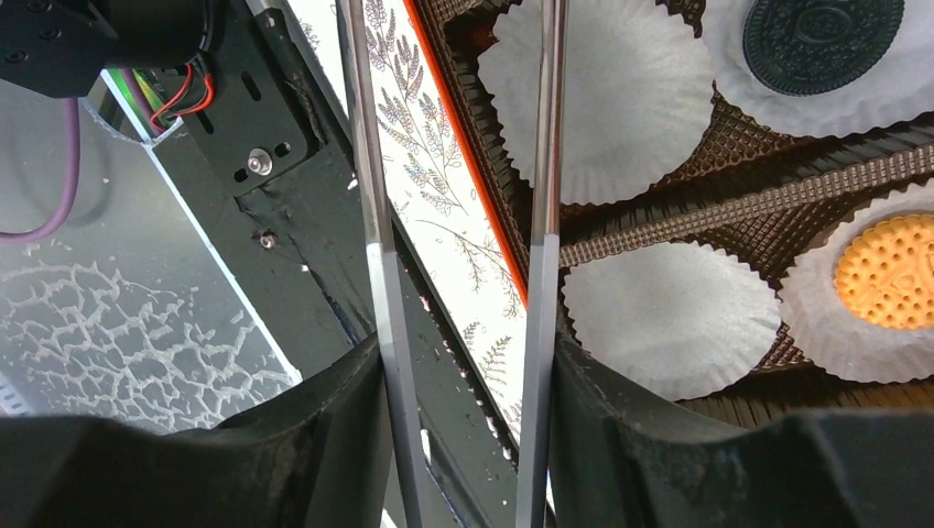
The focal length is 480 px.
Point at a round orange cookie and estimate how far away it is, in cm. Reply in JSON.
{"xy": [883, 281], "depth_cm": 19.1}
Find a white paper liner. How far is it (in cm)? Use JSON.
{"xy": [672, 307], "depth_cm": 23.0}
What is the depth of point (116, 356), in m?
0.390
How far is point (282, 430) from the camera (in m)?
0.063
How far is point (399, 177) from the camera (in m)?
0.255
